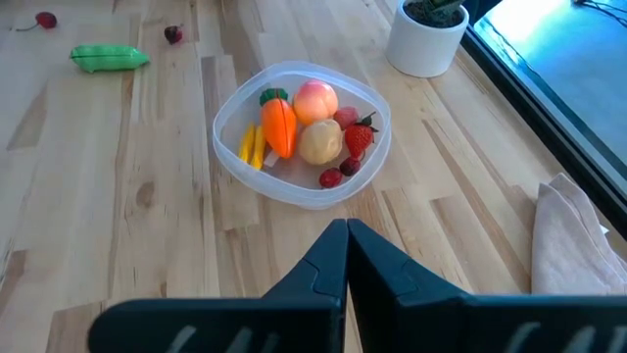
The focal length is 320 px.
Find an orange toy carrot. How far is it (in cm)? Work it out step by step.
Pixel: (277, 112)
Edges: (277, 98), (281, 156)
Apparent span = √((281 - 277)² + (156 - 98)²) = 58 px
Physical span ≈ 6.5 cm
Distance = focal length · physical span / apparent span = 320 · 6.5 / 58 = 35.9 cm
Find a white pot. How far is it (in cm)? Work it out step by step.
Pixel: (423, 45)
Edges: (392, 28), (457, 46)
Apparent span = √((457 - 392)² + (46 - 28)²) = 67 px
Physical span ≈ 9.9 cm
Distance = focal length · physical span / apparent span = 320 · 9.9 / 67 = 47.3 cm
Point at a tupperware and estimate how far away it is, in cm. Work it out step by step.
Pixel: (286, 180)
Edges: (228, 100), (379, 169)
Apparent span = √((379 - 228)² + (169 - 100)²) = 166 px
Physical span ≈ 19.9 cm
Distance = focal length · physical span / apparent span = 320 · 19.9 / 166 = 38.4 cm
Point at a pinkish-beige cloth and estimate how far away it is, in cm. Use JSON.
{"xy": [578, 266], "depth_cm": 30.7}
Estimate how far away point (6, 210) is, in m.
0.31
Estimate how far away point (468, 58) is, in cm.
53.0
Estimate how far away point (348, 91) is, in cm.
42.2
